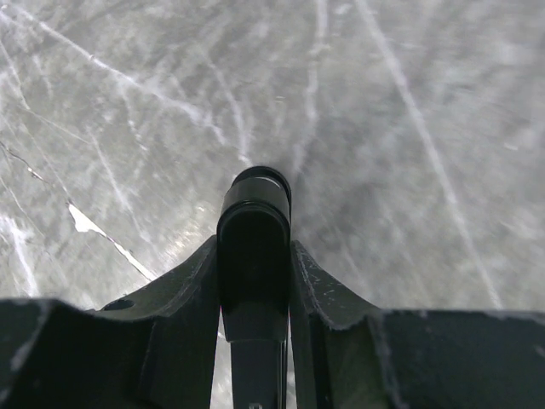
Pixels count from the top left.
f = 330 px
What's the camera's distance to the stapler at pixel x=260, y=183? 14.3 centimeters
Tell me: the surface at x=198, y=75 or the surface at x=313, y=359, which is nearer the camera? the surface at x=313, y=359
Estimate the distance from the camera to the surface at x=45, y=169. 19.8 centimeters
